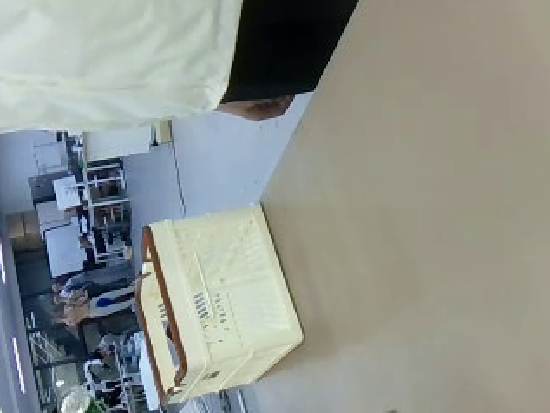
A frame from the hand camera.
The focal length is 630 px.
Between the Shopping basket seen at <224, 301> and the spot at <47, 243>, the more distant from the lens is the spot at <47, 243>.
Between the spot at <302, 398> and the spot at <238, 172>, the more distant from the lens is the spot at <238, 172>.
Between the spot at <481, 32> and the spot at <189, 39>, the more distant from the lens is the spot at <189, 39>.
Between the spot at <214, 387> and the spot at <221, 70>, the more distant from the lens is the spot at <214, 387>.
